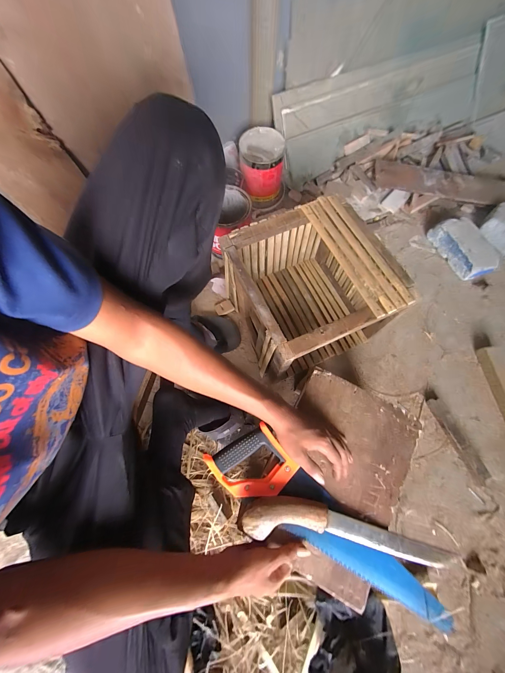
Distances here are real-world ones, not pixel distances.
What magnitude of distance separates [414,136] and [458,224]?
453 millimetres

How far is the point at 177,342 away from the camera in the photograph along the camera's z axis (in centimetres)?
32.1

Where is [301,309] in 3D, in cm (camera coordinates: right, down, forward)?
(15.2, -8.2, 75.6)

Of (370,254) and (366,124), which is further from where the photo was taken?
(366,124)

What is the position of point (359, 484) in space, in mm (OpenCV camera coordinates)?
(189, 261, 433)

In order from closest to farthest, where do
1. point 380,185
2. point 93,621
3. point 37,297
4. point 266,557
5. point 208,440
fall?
point 37,297 < point 93,621 < point 266,557 < point 208,440 < point 380,185

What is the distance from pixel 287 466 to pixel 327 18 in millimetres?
1214

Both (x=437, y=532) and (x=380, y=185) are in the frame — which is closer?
(x=437, y=532)

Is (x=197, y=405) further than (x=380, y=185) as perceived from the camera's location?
No

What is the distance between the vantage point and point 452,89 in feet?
3.293

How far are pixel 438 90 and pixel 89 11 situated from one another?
49.20 inches

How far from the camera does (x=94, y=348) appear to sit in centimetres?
34.2

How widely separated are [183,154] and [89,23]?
610mm

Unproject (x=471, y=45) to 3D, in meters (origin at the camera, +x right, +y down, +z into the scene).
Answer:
(0.816, -1.084, 0.917)

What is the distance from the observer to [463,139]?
3.252 feet

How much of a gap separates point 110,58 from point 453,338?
3.821 ft

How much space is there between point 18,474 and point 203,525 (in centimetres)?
50.3

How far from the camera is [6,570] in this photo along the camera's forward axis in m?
0.290

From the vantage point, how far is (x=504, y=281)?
31.72 inches

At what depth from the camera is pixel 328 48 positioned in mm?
801

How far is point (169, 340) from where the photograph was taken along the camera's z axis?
0.315m

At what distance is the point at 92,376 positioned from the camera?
13.83 inches

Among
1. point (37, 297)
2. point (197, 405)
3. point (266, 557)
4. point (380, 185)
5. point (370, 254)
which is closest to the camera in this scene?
point (37, 297)
